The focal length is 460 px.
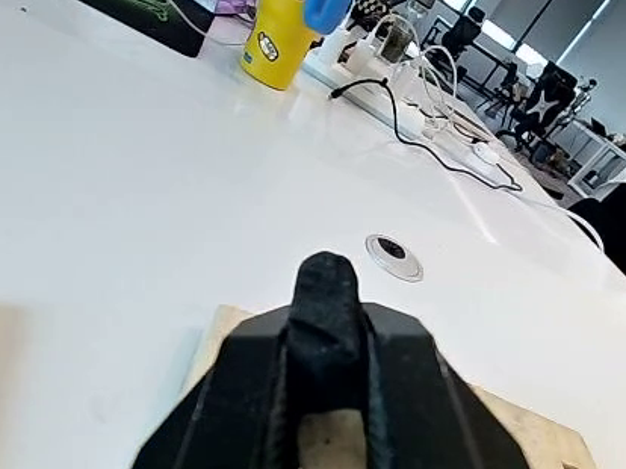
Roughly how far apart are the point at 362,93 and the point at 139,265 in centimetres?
58.8

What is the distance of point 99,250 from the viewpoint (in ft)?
0.77

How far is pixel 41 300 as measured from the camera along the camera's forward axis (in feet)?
0.64

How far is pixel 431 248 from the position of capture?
1.477 feet

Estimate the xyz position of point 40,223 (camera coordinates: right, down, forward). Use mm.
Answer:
(-133, -5, 230)

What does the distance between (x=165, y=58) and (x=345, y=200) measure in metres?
0.23

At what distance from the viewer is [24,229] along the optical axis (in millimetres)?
223

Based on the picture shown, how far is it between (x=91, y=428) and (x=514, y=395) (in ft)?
0.91

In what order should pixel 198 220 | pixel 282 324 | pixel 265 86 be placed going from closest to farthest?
1. pixel 282 324
2. pixel 198 220
3. pixel 265 86

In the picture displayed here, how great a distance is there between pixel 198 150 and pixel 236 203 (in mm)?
65

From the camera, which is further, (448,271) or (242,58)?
(242,58)

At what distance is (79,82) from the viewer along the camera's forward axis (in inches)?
14.21

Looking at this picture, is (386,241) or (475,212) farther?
(475,212)

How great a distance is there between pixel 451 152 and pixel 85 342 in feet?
2.44

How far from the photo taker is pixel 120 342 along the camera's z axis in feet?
0.65

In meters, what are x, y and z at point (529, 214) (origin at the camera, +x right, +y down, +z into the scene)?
(0.364, -0.033, 0.767)

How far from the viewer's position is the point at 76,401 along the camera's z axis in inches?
6.60

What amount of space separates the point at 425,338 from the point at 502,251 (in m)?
0.52

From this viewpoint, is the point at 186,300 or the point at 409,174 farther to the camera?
the point at 409,174

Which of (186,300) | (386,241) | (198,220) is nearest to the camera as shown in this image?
(186,300)

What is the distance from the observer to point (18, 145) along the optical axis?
0.27m

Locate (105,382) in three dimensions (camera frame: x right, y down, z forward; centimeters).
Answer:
(-8.3, 5.9, 17.9)

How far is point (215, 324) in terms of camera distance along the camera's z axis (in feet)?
0.67
